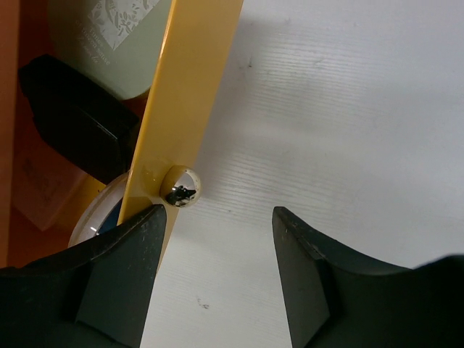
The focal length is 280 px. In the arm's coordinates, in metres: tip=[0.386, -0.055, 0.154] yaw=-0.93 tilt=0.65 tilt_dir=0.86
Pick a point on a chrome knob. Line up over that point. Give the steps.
Chrome knob: at (180, 186)
Where the gripper would land: (247, 162)
Offset right in the picture ≈ -0.018 m
Offset up in the picture ≈ 0.015 m (measured parallel to the ground, though from here the point appears below the landing spot)
Picture right, in the arm's axes = (cos(yaw), sin(yaw)) = (cos(-0.93), sin(-0.93)) = (0.598, -0.802)
Picture up, in the arm's axes = (-sin(yaw), cos(yaw)) = (0.802, 0.598)
Move = offset right × picture right + offset up × picture up = -0.018 × (0.598, -0.802) + 0.015 × (0.802, 0.598) = (0.001, 0.023) m
New position = tip + move = (0.386, -0.055) + (0.001, 0.023) = (0.387, -0.032) m
Length of the move = √(0.001² + 0.023²) = 0.023 m
Already lined up (within 0.02 m)? 0.023 ≥ 0.02, so no
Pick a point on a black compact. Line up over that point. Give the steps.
Black compact: at (76, 119)
Where the gripper would land: (247, 162)
Offset right in the picture ≈ -0.090 m
Offset up in the picture ≈ 0.046 m
Picture right, in the arm's axes = (cos(yaw), sin(yaw)) = (cos(-0.93), sin(-0.93)) = (0.598, -0.802)
Picture up, in the arm's axes = (-sin(yaw), cos(yaw)) = (0.802, 0.598)
Move = offset right × picture right + offset up × picture up = -0.090 × (0.598, -0.802) + 0.046 × (0.802, 0.598) = (-0.017, 0.100) m
New position = tip + move = (0.386, -0.055) + (-0.017, 0.100) = (0.369, 0.045) m
Length of the move = √((-0.017)² + 0.100²) = 0.101 m
Already lined up (within 0.02 m)? 0.101 ≥ 0.02, so no
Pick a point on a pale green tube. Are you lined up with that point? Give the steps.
Pale green tube: at (109, 36)
Where the gripper would land: (247, 162)
Offset right in the picture ≈ -0.068 m
Offset up in the picture ≈ 0.092 m
Picture right, in the arm's axes = (cos(yaw), sin(yaw)) = (cos(-0.93), sin(-0.93)) = (0.598, -0.802)
Picture up, in the arm's axes = (-sin(yaw), cos(yaw)) = (0.802, 0.598)
Move = offset right × picture right + offset up × picture up = -0.068 × (0.598, -0.802) + 0.092 × (0.802, 0.598) = (0.033, 0.110) m
New position = tip + move = (0.386, -0.055) + (0.033, 0.110) = (0.419, 0.055) m
Length of the move = √(0.033² + 0.110²) = 0.115 m
Lined up (within 0.02 m)? 0.115 ≥ 0.02, so no
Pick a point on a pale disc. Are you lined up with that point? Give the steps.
Pale disc: at (98, 217)
Where the gripper would land: (247, 162)
Offset right in the picture ≈ -0.064 m
Offset up in the picture ≈ -0.005 m
Picture right, in the arm's axes = (cos(yaw), sin(yaw)) = (cos(-0.93), sin(-0.93)) = (0.598, -0.802)
Picture up, in the arm's axes = (-sin(yaw), cos(yaw)) = (0.802, 0.598)
Move = offset right × picture right + offset up × picture up = -0.064 × (0.598, -0.802) + (-0.005) × (0.802, 0.598) = (-0.042, 0.048) m
New position = tip + move = (0.386, -0.055) + (-0.042, 0.048) = (0.344, -0.007) m
Length of the move = √((-0.042)² + 0.048²) = 0.064 m
Lined up (within 0.02 m)? 0.064 ≥ 0.02, so no
